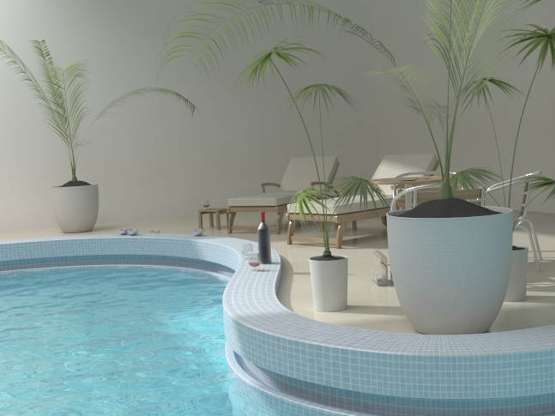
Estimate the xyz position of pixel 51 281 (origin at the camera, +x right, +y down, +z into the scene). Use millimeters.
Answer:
(-2396, 783, 7987)

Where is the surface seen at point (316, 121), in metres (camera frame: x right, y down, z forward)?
(0.65, -1.45, 12.89)

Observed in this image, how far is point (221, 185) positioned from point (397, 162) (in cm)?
415

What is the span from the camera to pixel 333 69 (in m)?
13.0

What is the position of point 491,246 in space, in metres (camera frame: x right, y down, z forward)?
(1.08, 0.20, 3.85)

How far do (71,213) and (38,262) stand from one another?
4.50ft

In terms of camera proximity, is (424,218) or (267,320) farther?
(267,320)

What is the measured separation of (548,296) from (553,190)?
2.21ft

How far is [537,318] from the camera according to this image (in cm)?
432

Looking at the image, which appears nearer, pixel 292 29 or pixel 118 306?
pixel 118 306

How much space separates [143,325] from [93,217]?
5031 mm

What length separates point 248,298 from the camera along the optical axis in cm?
490

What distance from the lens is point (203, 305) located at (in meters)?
6.37

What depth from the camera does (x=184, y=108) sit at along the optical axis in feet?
39.4

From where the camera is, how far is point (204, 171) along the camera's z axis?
1220 centimetres

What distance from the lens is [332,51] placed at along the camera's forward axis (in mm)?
12932

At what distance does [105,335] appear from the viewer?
5471 millimetres

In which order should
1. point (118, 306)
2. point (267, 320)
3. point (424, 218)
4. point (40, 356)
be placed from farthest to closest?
point (118, 306) → point (40, 356) → point (267, 320) → point (424, 218)

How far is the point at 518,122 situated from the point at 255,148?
169 inches

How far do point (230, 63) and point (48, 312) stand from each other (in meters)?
6.80

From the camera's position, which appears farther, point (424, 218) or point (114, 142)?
point (114, 142)

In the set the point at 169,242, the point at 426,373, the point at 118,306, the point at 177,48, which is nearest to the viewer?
the point at 426,373

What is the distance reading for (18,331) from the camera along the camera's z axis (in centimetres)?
574
